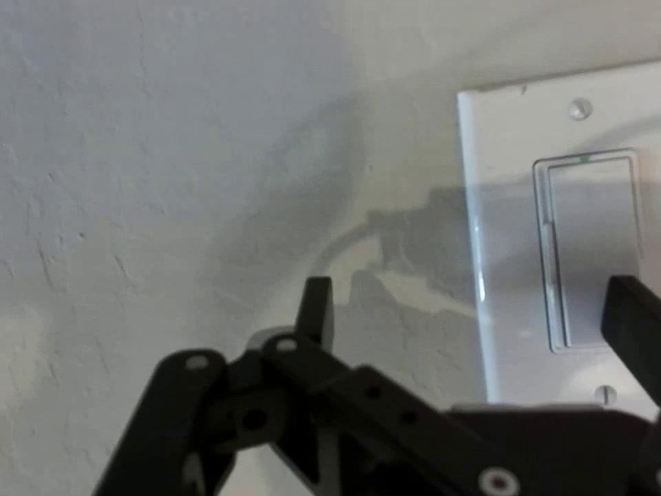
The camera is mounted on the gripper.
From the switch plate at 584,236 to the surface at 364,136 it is 3.5 inches.
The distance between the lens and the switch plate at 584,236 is 6.4 inches.
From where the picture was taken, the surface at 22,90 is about 9.3 inches away.
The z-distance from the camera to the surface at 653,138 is 6.2 inches.
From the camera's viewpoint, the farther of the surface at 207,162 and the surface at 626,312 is the surface at 207,162.
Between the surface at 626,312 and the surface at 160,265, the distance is 6.9 inches.
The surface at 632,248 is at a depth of 6.3 inches.
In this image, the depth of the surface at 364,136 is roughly 7.6 inches.
